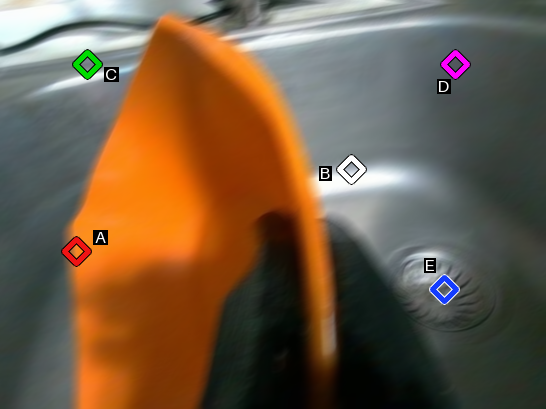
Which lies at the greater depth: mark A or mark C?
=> Mark C
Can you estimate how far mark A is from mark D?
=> 34.4 cm
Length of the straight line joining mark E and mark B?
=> 16.7 cm
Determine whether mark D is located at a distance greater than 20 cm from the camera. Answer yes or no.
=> Yes
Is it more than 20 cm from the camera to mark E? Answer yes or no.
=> Yes
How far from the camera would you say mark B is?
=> 41.7 cm
